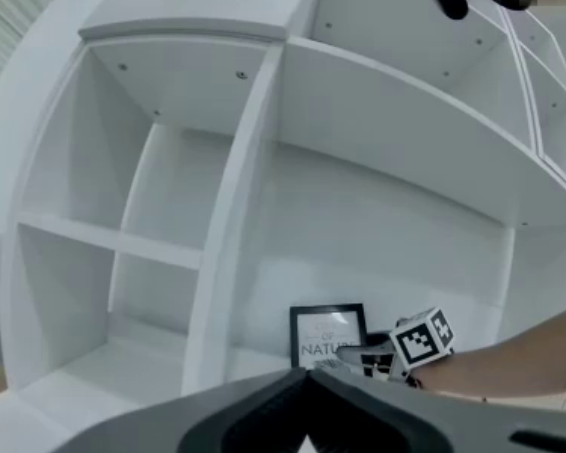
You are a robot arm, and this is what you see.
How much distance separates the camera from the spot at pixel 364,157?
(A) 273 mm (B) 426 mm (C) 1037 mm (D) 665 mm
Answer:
B
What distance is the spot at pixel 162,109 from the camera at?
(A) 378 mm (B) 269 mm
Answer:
A
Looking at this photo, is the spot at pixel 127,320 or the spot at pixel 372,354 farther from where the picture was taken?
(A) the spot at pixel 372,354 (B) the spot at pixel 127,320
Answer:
B
